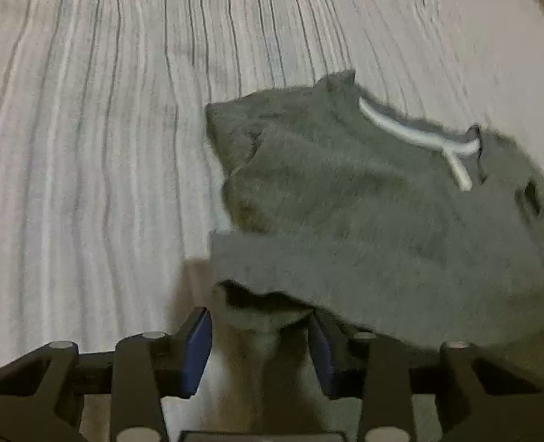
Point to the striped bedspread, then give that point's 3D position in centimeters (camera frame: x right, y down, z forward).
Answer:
[16, 107], at (-12.7, -5.7, 17.9)

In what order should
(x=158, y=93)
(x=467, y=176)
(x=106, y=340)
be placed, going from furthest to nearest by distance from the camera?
(x=467, y=176) > (x=158, y=93) > (x=106, y=340)

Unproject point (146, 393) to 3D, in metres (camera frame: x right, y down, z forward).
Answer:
(-0.024, 0.033, 0.075)

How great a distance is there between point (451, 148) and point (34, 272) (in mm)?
310

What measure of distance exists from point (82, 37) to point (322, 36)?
0.192 meters

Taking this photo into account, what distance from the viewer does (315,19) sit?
0.331 m

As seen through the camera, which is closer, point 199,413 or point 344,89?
point 199,413

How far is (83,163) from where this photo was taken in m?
0.185

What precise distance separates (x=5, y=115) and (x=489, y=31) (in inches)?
26.10

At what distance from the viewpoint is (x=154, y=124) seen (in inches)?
8.39

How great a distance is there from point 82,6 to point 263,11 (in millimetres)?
139

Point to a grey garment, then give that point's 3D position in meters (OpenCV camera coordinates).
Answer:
(386, 215), at (0.066, -0.003, 0.241)

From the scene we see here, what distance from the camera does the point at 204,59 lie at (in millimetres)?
251

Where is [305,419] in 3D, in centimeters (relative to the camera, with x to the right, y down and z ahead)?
(1.5, 8.8, 17.5)

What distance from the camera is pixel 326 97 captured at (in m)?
0.277

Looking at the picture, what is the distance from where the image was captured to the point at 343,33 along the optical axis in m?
0.341

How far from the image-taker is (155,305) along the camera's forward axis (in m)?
0.173

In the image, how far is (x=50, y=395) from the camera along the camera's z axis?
69 mm

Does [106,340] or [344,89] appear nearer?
[106,340]
